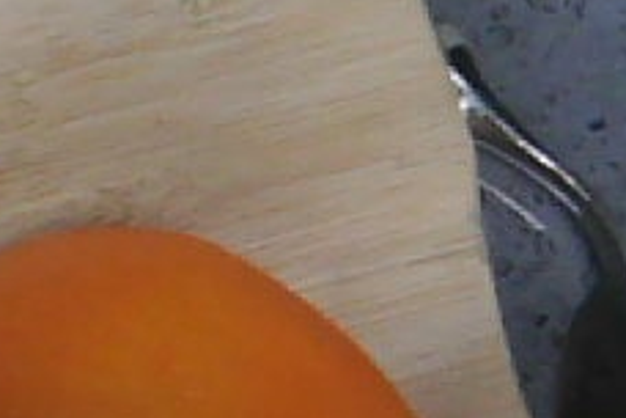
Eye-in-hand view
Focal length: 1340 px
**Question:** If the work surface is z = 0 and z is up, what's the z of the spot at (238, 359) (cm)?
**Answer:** 6.6 cm

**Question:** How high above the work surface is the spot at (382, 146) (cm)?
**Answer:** 1.5 cm

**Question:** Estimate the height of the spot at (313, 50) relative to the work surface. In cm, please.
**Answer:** 1.5 cm

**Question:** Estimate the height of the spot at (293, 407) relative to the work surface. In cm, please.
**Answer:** 6.6 cm

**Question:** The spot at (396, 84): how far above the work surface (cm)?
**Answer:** 1.5 cm

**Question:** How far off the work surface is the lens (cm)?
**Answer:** 19.4 cm

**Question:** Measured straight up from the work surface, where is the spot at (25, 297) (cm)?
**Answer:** 6.0 cm

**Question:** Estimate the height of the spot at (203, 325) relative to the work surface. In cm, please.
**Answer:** 6.5 cm

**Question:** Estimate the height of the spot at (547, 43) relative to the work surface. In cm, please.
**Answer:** 0.0 cm

